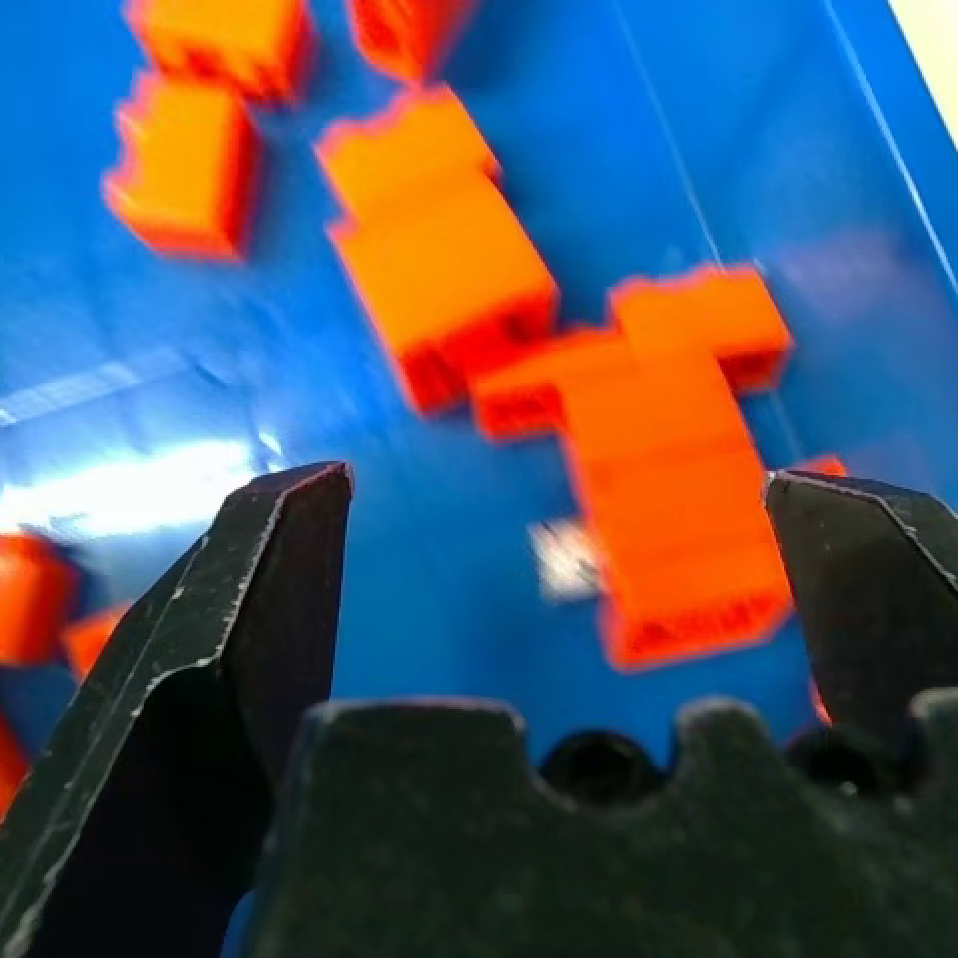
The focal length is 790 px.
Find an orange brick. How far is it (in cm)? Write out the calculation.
Pixel: (380, 160)
Edge pixels: (326, 172), (475, 128)
Size in the image = √((475 − 326)² + (172 − 128)²) = 155 px
Real size ≈ 3.0 cm
Depth = focal length × real size ÷ size in the image = 790 × 3.0 ÷ 155 = 15.3 cm
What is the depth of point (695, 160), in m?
0.167
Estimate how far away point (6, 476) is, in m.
0.150
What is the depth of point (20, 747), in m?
0.135
